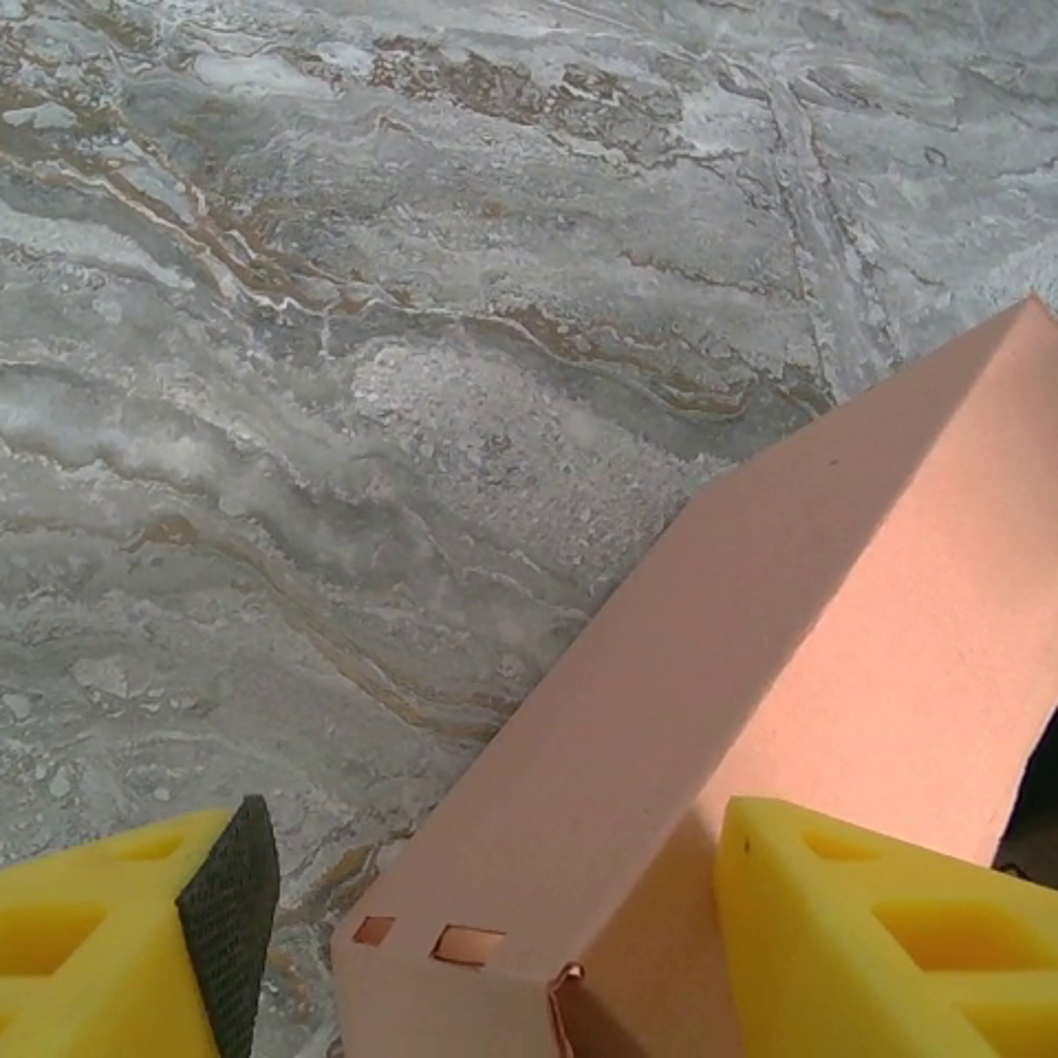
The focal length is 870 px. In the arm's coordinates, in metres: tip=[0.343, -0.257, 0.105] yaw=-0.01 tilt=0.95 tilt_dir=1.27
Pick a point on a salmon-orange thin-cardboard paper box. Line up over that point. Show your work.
Salmon-orange thin-cardboard paper box: at (847, 638)
Where the gripper would land: (312, 893)
Offset right in the image ≈ 0.048 m
Offset up in the image ≈ 0.027 m
Image right, in the arm's axes = (cos(yaw), sin(yaw)) = (cos(-0.01), sin(-0.01)) = (1.000, -0.010)
Image up, in the arm's axes = (-sin(yaw), cos(yaw)) = (0.010, 1.000)
Move = offset right * image right + offset up * image up = 0.048 * (1.000, -0.010) + 0.027 * (0.010, 1.000) = (0.048, 0.027) m
Target = tip + move = (0.343, -0.257) + (0.048, 0.027) = (0.391, -0.230) m
Length of the move = sqrt(0.048^2 + 0.027^2) = 0.055 m
Lined up already (within 0.02 m)? 0.055 >= 0.02, so no
